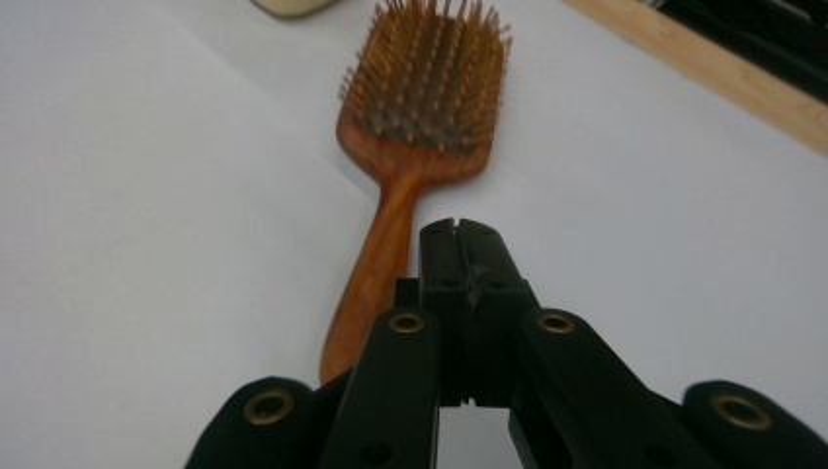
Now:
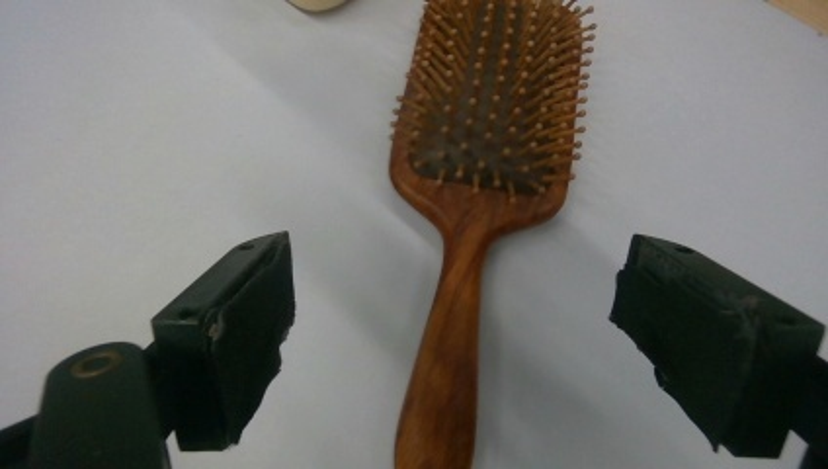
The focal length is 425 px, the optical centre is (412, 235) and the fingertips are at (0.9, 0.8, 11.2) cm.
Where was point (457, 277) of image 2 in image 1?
[390, 212]
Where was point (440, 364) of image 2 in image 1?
[370, 280]
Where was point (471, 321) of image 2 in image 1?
[401, 247]
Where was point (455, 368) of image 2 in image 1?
[384, 284]
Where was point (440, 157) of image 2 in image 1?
[379, 120]
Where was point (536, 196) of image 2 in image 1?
[462, 155]
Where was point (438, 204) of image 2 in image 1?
[377, 156]
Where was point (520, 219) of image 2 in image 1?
[448, 173]
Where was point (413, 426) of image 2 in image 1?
[341, 333]
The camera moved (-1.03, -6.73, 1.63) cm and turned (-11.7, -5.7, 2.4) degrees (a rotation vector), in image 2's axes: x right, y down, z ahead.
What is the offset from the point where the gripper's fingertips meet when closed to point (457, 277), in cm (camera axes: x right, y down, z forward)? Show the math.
Same point in image 1: (390, 212)
Lens distortion: small
Without the rotation = (390, 212) rotated by (11.7, 5.7, -2.4) degrees = (430, 123)
Parallax in y = 123 - 277 = -154 px
Pixels from centre = 123 - 235 = -112 px
Depth = (focal length · move down - pixels from centre · move ahead) / parallax = (425 · (-6.73) - (-112) · 1.63) / (-154) = (-2860.25 - (-182.56)) / (-154) = -2677.69 / (-154) = 17.4 cm
Right of the camera = (x - centre x) · depth / focal length = (457 - 412) · 17.4 / 425 = 1.8 cm
Down from the camera = (y - centre y) · depth / focal length = (277 - 235) · 17.4 / 425 = 1.7 cm
From the fingertips = (right, down, depth) - fingertips = (1.8, 1.7, 17.4) - (0.9, 0.8, 11.2) = (0.9, 0.9, 6.2) cm
Between the fingers? no
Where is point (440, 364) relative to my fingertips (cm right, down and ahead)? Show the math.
Same point in image 1: (370, 280)
Lens distortion: small
Without the rotation = (370, 280) rotated by (11.7, 5.7, -2.4) degrees = (413, 194)
Parallax in y = 194 - 364 = -170 px
Pixels from centre = 194 - 235 = -41 px
Depth = (focal length · move down - pixels from centre · move ahead) / parallax = (425 · (-6.73) - (-41) · 1.63) / (-170) = (-2860.25 - (-66.83)) / (-170) = -2793.42 / (-170) = 16.4 cm
Right of the camera = (x - centre x) · depth / focal length = (440 - 412) · 16.4 / 425 = 1.1 cm
Down from the camera = (y - centre y) · depth / focal length = (364 - 235) · 16.4 / 425 = 5.0 cm
From the fingertips = (right, down, depth) - fingertips = (1.1, 5.0, 16.4) - (0.9, 0.8, 11.2) = (0.2, 4.2, 5.2) cm
Between the fingers? no
